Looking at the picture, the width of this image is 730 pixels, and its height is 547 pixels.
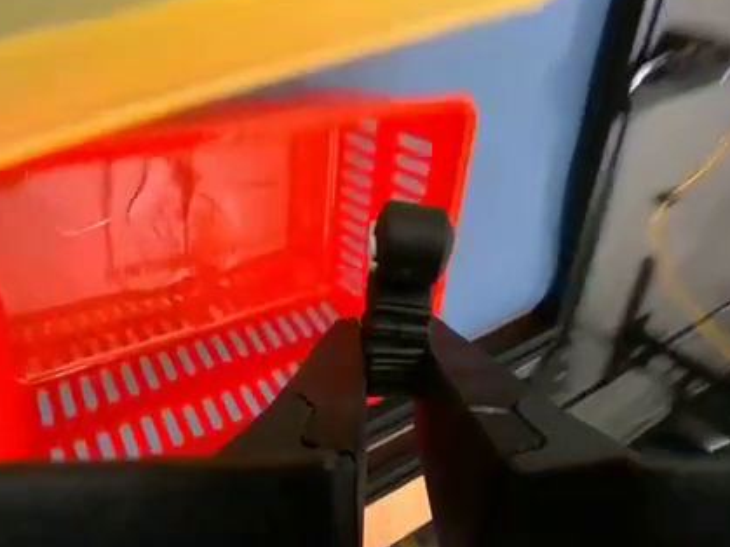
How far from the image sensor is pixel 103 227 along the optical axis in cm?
17.8

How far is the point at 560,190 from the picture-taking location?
0.32 metres

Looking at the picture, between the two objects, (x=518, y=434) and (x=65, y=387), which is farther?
(x=65, y=387)

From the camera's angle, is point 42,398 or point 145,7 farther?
point 42,398

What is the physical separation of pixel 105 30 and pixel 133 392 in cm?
11.8

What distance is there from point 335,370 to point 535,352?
0.30m

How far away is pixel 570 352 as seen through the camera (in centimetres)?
38.2

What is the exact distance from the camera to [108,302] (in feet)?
0.63

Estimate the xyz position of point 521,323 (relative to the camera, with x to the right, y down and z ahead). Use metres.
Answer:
(0.096, 0.030, 0.357)

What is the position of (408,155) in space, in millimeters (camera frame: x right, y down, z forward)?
(14, -40, 191)

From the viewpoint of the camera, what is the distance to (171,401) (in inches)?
7.70

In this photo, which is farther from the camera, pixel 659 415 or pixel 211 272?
pixel 659 415

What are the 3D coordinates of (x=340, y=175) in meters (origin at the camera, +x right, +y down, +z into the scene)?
(-0.010, -0.038, 0.219)

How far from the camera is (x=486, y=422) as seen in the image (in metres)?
0.07

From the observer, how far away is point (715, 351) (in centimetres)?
333.2

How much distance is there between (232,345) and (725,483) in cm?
19.7

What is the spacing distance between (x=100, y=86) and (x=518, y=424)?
10.4 centimetres

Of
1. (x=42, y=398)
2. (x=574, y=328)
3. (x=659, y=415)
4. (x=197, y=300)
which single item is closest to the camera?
(x=42, y=398)

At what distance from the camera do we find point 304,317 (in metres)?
0.24

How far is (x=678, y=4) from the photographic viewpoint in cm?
33.8

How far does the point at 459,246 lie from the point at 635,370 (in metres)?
2.96

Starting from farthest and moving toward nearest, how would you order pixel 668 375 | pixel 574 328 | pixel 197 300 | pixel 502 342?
pixel 668 375 > pixel 574 328 > pixel 502 342 > pixel 197 300

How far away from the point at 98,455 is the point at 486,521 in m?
0.15
